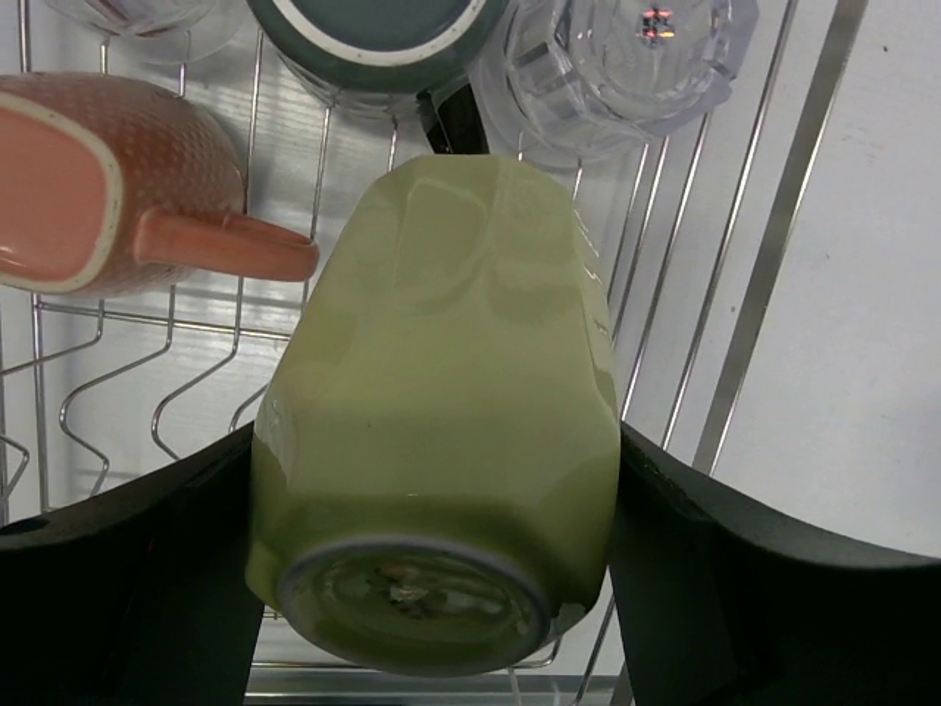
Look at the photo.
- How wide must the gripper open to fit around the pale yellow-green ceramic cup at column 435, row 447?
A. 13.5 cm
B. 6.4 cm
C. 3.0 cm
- B. 6.4 cm
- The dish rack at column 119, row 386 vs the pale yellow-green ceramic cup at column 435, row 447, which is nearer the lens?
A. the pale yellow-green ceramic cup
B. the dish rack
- A. the pale yellow-green ceramic cup
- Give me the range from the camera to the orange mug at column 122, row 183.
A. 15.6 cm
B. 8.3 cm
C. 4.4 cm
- A. 15.6 cm
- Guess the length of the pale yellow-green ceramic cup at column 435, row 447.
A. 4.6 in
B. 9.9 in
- A. 4.6 in
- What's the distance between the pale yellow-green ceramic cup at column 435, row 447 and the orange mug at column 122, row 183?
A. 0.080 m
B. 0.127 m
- B. 0.127 m
